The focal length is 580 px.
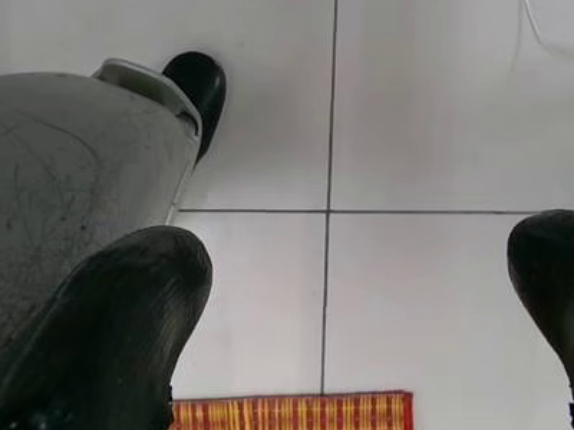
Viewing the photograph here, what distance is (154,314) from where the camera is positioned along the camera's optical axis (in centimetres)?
7.6

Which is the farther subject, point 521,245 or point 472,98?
point 472,98

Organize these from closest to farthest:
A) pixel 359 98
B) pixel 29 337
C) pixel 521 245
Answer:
pixel 29 337 → pixel 521 245 → pixel 359 98

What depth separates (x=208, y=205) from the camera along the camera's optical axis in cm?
60.7

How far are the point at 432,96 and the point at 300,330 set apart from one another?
287mm

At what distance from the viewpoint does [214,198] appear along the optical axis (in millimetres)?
605

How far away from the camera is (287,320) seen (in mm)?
639

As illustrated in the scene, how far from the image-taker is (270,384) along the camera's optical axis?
65.0cm

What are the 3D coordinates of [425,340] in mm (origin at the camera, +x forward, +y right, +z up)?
(648, 154, -139)

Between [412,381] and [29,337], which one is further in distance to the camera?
[412,381]

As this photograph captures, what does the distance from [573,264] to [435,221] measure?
0.555 m

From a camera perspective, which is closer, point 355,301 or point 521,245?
point 521,245

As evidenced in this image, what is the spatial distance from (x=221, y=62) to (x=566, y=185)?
0.387 meters

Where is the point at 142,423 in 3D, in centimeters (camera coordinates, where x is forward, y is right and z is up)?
(7.5, -1.8, -2.6)

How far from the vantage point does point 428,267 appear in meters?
0.636

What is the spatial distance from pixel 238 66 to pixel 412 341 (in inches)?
13.84

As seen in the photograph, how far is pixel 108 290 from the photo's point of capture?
72 mm

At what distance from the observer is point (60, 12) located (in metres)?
0.553

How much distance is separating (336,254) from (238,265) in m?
0.105

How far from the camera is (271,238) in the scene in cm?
62.3

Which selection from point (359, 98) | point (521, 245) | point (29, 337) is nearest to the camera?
point (29, 337)

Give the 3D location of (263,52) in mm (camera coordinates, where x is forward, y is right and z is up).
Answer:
(577, -24, 163)

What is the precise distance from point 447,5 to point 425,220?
0.737ft
